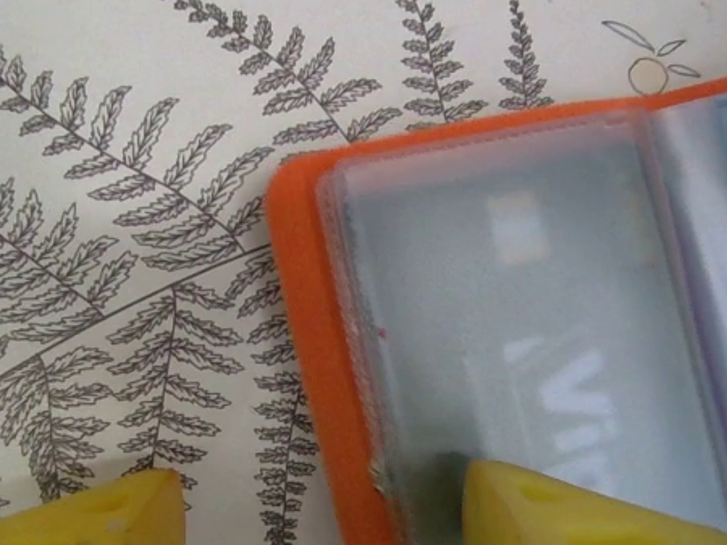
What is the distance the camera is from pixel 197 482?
0.324 feet

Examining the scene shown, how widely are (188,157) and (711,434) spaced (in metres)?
0.10

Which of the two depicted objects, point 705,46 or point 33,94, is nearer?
point 33,94

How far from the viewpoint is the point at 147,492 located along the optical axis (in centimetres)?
7.9

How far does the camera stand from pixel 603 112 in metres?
0.12

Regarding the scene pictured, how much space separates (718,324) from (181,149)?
99 mm

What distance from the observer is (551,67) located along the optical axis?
12.2cm

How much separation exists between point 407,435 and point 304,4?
7.6cm

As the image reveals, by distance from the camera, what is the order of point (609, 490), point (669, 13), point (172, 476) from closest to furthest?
1. point (172, 476)
2. point (609, 490)
3. point (669, 13)

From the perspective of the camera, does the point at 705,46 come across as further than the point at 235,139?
Yes

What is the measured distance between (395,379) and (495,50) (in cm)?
6.5

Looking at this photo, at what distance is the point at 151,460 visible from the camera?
9.7 cm

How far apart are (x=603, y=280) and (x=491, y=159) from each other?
0.03 metres

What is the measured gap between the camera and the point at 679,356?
0.381 ft

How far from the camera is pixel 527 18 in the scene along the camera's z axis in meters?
0.12

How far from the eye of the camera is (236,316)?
103 millimetres

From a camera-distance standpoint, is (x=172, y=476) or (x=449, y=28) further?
(x=449, y=28)

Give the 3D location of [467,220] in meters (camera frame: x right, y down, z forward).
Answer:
(0.017, -0.008, 0.103)

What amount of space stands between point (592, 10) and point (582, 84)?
0.052ft

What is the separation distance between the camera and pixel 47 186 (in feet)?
0.32

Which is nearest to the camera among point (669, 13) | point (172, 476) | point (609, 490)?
point (172, 476)

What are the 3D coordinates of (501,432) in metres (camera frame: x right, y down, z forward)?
(0.022, 0.026, 0.104)

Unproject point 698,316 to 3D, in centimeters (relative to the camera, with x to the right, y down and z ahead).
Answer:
(6.0, 0.8, 11.8)
